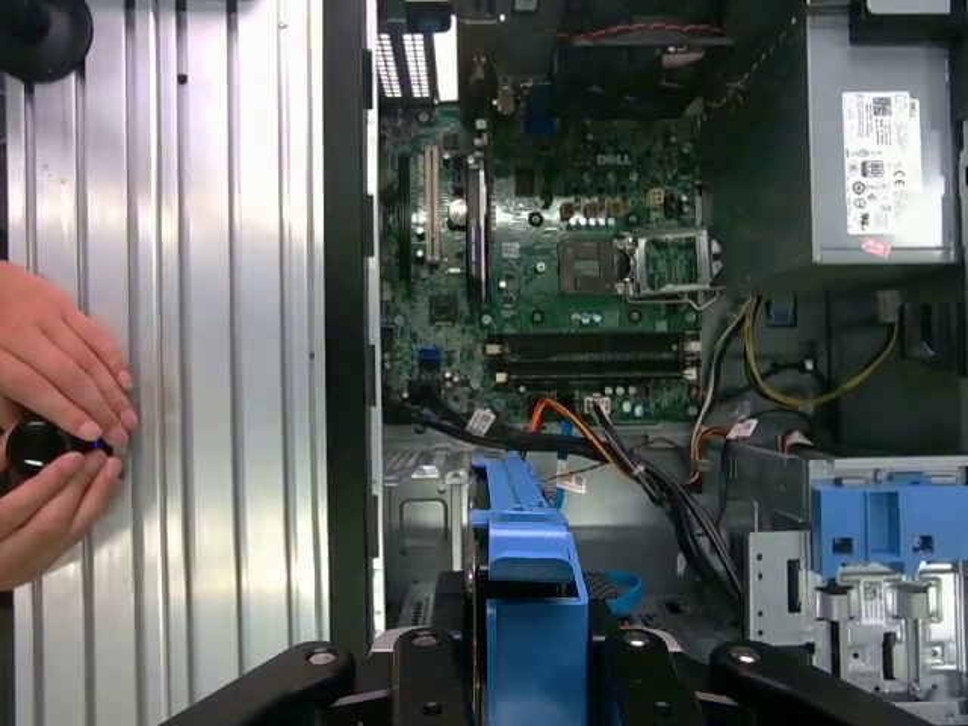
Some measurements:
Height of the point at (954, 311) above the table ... 15.5 cm
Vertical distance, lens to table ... 47.2 cm
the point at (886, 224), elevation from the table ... 15.2 cm
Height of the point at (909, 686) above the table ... 14.9 cm
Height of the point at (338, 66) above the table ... 17.4 cm
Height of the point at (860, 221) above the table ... 15.2 cm
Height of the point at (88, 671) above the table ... 0.0 cm
